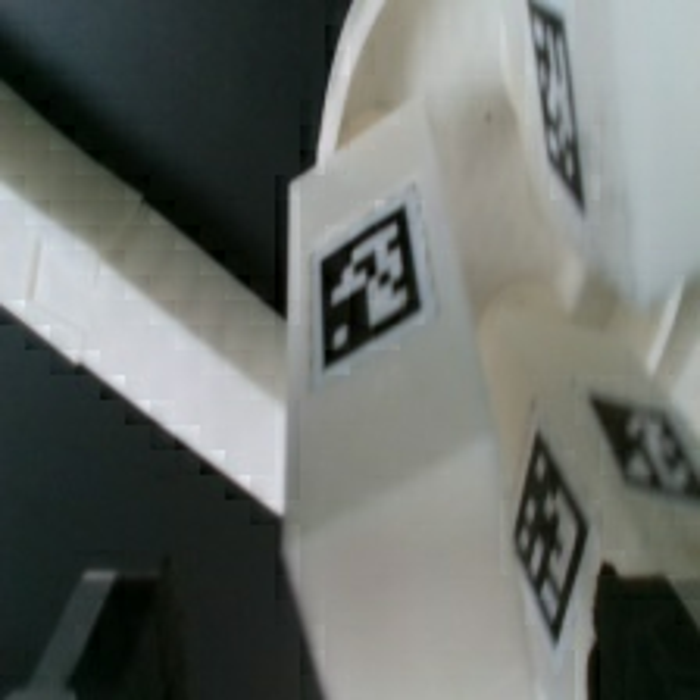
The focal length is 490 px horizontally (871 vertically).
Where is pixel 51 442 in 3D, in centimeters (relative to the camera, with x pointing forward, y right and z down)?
(18.6, -11.4, 2.1)

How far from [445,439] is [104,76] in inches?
5.14

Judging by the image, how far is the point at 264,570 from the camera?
200mm

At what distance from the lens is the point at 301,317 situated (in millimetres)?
101

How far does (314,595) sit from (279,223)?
0.316ft

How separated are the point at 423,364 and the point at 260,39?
93mm

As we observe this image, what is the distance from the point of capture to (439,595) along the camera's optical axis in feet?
0.27

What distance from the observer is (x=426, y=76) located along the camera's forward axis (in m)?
0.14

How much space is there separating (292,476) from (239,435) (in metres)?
0.07

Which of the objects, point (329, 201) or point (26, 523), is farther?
point (26, 523)

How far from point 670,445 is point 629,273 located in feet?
0.19

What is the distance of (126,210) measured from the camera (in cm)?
15.2

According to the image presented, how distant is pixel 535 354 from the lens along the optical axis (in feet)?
0.43

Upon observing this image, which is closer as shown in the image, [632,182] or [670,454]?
[632,182]

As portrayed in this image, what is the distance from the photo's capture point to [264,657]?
213mm

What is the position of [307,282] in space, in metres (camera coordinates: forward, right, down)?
(0.105, -0.010, -0.007)

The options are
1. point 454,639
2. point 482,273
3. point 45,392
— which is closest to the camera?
point 454,639

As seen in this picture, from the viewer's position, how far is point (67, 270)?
0.14 metres

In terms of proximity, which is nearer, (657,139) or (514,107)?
(657,139)

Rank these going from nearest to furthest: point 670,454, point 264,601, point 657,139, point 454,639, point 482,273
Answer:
point 657,139 < point 454,639 < point 670,454 < point 482,273 < point 264,601

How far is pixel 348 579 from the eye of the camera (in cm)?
8.0

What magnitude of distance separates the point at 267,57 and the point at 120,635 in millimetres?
108

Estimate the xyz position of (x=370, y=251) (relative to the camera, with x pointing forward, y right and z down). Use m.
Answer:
(0.102, 0.003, -0.011)
